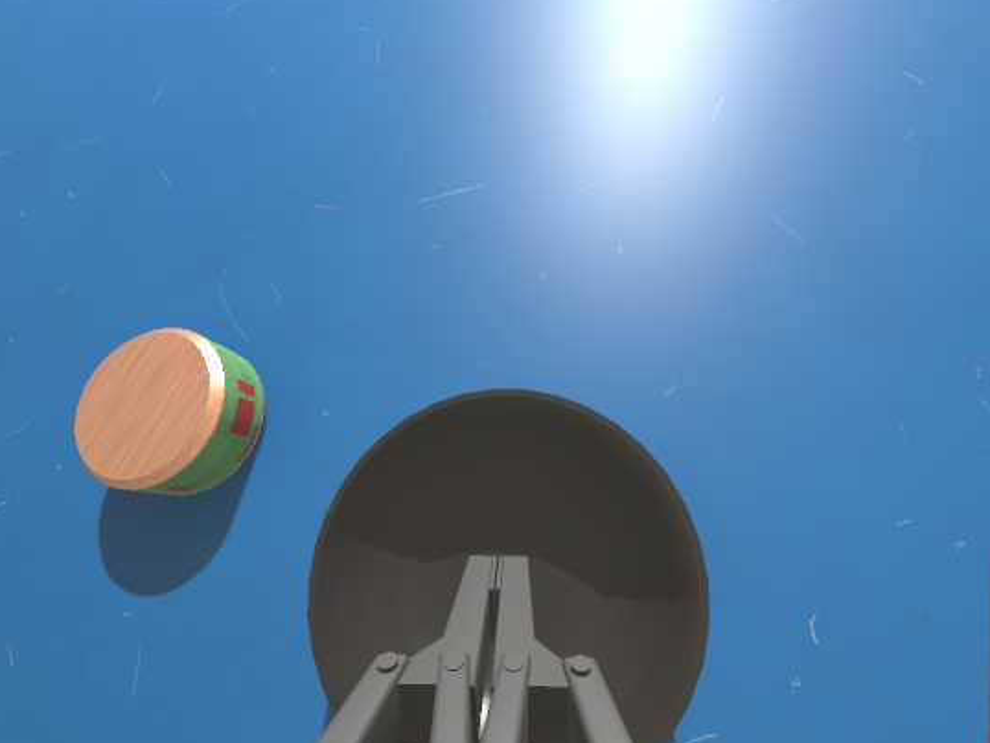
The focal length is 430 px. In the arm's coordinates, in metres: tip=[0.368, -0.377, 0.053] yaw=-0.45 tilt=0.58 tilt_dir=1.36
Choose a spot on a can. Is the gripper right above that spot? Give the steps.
Can: pixel (168, 414)
Going straight down, the gripper lands at: (524, 569)
Offset right in the picture ≈ -0.169 m
Offset up in the picture ≈ 0.070 m
Picture right, in the arm's axes = (cos(yaw), sin(yaw)) = (cos(-0.45), sin(-0.45)) = (0.900, -0.435)
Picture up, in the arm's axes = (-sin(yaw), cos(yaw)) = (0.435, 0.900)
Move = offset right × picture right + offset up × picture up = -0.169 × (0.900, -0.435) + 0.070 × (0.435, 0.900) = (-0.122, 0.137) m
New position = tip + move = (0.368, -0.377) + (-0.122, 0.137) = (0.246, -0.240) m
Length of the move = √((-0.122)² + 0.137²) = 0.183 m
Lined up (within 0.02 m)? 0.183 ≥ 0.02, so no
